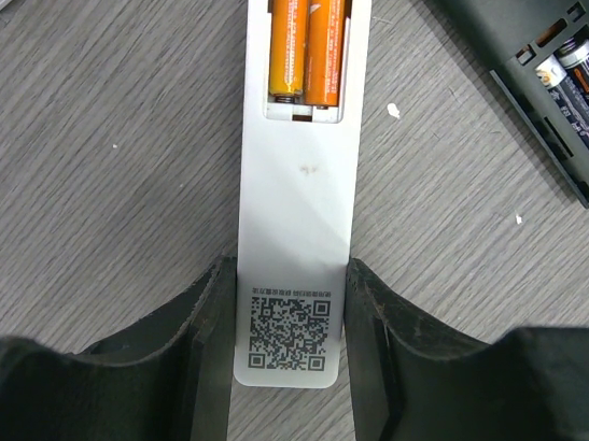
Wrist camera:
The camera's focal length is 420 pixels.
Q1. How far apart are the white remote at (x=297, y=194) and point (x=283, y=89) in real space, point to point? [cm] Return JSON.
A1. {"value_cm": 3.0}

Q2. Where along the depth axis is the white remote at (x=297, y=194), counting from the camera? [cm] Return JSON.
A2. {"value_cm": 12.6}

Q3. How far is the black remote at (x=515, y=10) from me, looking through this camera? [cm] Return JSON.
A3. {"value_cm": 12.7}

Q4. From the camera, how far is point (x=522, y=100)? [cm] Return JSON.
A4. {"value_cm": 13.7}

Q5. So how much further back is point (x=500, y=280) than point (x=283, y=89), then? [cm] Return JSON.
A5. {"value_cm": 3.8}

